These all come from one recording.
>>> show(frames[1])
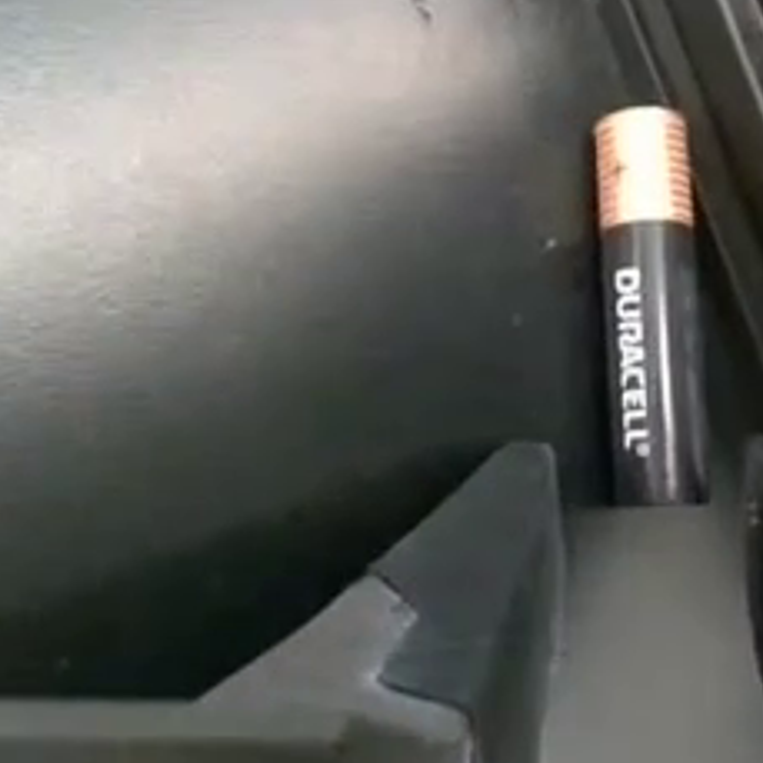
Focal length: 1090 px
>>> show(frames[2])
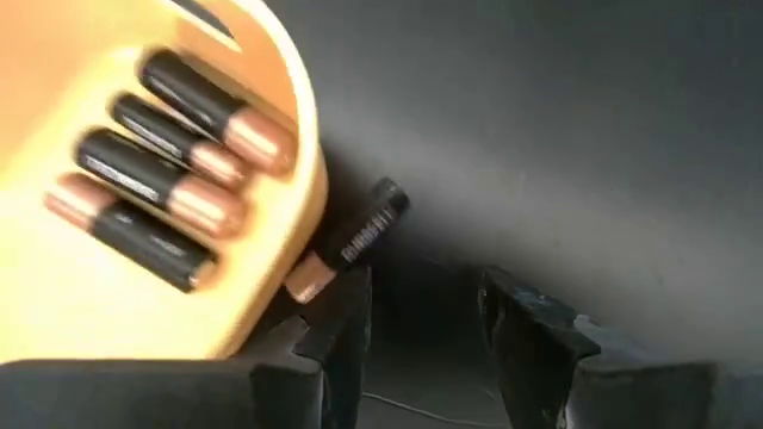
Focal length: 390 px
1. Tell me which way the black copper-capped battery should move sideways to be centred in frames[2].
right
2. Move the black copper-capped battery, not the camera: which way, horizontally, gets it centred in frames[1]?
left
